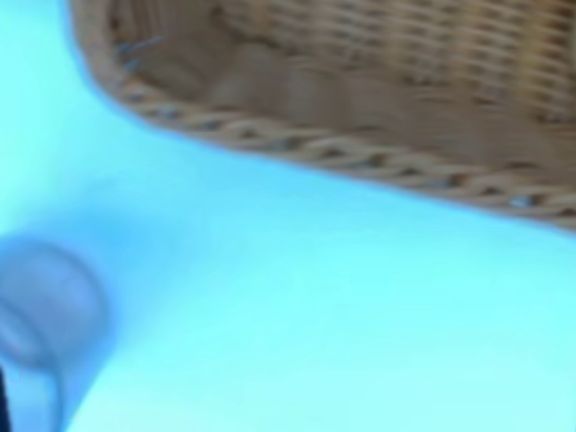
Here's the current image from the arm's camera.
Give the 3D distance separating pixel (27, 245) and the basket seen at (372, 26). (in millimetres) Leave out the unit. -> 148
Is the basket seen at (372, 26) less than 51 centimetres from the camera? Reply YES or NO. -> YES.
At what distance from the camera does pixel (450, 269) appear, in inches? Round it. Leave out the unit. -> 12
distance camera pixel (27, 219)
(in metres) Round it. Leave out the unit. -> 0.30
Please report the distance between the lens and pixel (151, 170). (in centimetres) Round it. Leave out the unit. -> 30
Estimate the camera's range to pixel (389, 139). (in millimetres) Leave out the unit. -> 237
